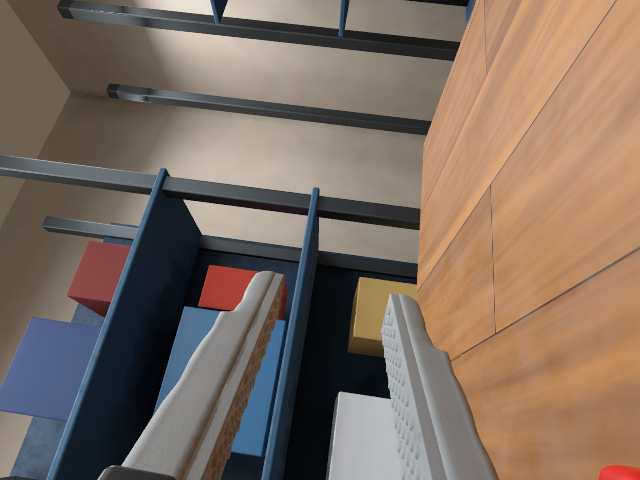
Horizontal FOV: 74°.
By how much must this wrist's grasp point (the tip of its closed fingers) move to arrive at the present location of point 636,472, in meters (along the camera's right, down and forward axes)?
(0.045, 0.012, -0.099)

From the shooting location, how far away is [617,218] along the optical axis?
204 mm

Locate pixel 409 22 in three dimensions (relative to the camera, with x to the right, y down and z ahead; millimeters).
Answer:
(456, -1107, 2170)

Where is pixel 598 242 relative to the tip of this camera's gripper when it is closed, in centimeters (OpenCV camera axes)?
(13.6, -2.3, 5.0)

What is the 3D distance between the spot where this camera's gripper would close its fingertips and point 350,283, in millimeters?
1751

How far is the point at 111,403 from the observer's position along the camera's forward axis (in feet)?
4.41

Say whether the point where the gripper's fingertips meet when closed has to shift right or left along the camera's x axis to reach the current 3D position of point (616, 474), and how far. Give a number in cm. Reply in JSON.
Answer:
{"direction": "right", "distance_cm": 4.3}

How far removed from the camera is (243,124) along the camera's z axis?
292.8cm

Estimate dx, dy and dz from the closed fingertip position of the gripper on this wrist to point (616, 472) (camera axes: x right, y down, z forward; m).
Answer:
(0.043, 0.013, -0.097)

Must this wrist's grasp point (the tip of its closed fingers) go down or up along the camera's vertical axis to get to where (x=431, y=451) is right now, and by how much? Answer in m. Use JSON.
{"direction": "down", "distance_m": 0.019}

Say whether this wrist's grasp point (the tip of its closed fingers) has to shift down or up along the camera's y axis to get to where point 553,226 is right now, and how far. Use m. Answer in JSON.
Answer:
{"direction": "up", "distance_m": 0.033}

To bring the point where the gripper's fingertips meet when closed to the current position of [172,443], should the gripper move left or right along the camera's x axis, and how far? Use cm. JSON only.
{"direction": "left", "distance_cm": 3.2}

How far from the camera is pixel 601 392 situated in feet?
0.65

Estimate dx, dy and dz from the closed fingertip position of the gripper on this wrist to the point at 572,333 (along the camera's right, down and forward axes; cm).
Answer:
(13.0, 2.6, 6.3)

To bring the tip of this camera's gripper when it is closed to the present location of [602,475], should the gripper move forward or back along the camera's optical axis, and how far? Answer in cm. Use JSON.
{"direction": "back", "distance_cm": 9.5}

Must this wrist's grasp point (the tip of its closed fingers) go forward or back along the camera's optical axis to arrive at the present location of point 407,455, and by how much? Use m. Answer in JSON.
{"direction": "back", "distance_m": 0.069}

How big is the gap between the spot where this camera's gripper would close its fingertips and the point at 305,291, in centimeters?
130.4
